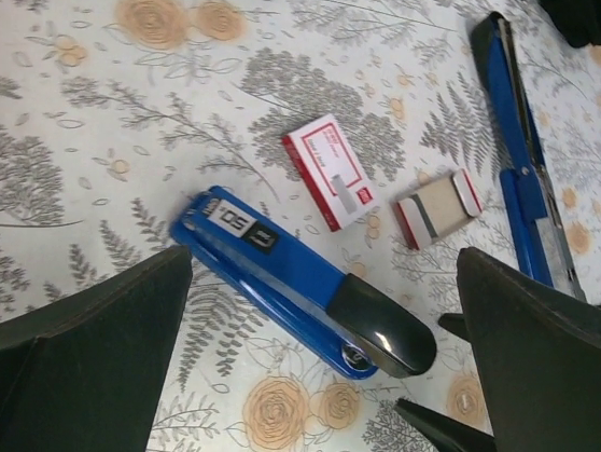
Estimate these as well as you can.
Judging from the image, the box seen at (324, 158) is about 0.068 m long.
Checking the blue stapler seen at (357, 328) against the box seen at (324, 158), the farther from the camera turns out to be the box.
